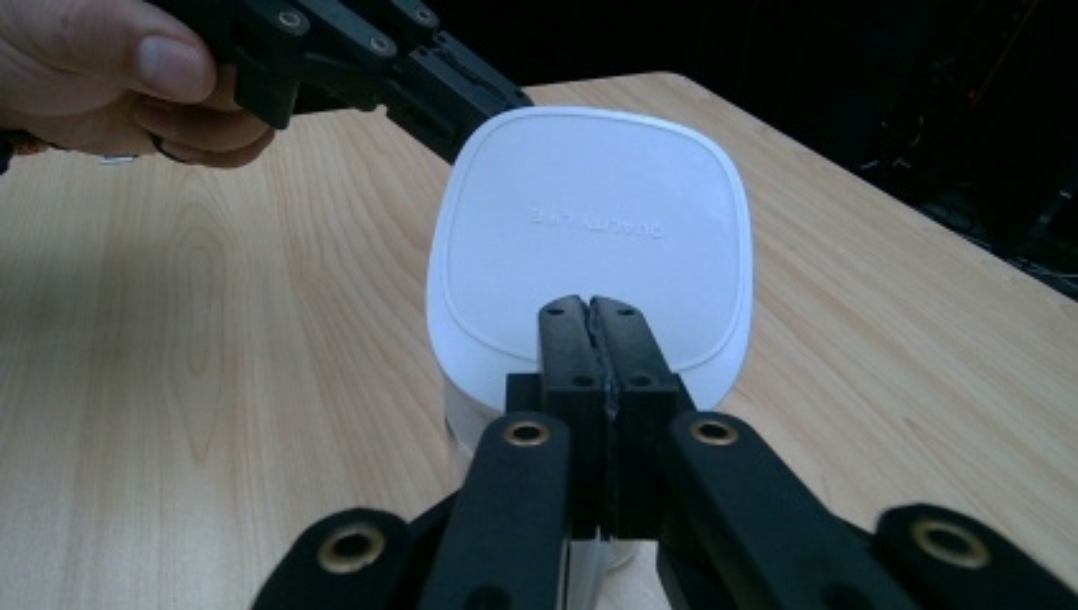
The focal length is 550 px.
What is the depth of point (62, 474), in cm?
21.2
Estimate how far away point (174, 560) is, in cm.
19.1
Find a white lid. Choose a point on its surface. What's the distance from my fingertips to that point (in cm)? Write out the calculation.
Where the fingertips would meet: at (581, 336), depth ≈ 11.2 cm
White lid: at (596, 209), depth ≈ 12.2 cm
Forward = object depth - fingertip depth = 12.2 - 11.2 = 1.0 cm
Right of the fingertips ≈ 0.4 cm
Down from the fingertips ≈ -2.7 cm
Total distance = √(forward² + right² + down²) = √(1.0² + 0.4² + (-2.7)²) = 2.9 cm
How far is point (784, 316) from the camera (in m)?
0.310
